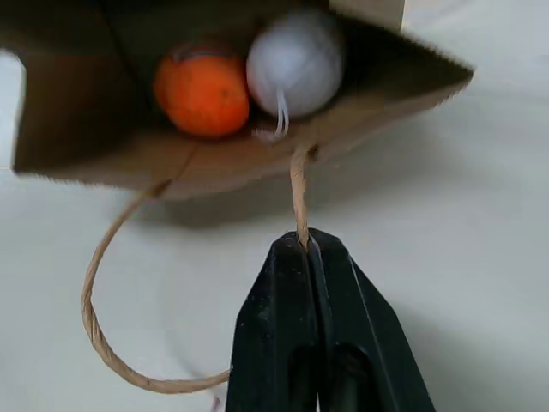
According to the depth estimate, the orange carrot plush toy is 19.2 cm from the camera.
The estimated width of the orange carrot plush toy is 5.7 cm.
